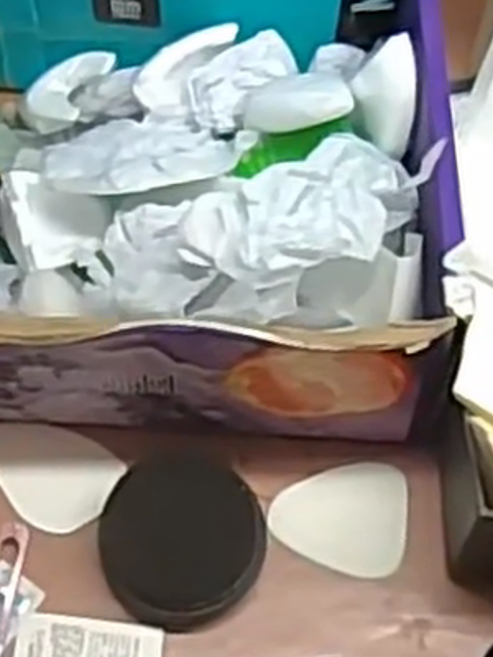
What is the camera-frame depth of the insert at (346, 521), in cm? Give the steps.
Edge pixels: (267, 521), (408, 521)
Actual size parallel to the image plane ≈ 8.4 cm
Apparent size = 408 - 267 = 141 px
Focal length ≈ 1180 px
Depth = focal length * actual size / apparent size = 1180 * 8.4 / 141 = 70.3 cm
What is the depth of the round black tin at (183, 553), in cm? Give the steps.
Edge pixels: (185, 452), (184, 632)
Actual size parallel to the image plane ≈ 10.3 cm
Apparent size = sqrt((185 - 184)^2 + (632 - 452)^2) = 180 px
Depth = focal length * actual size / apparent size = 1180 * 10.3 / 180 = 67.5 cm
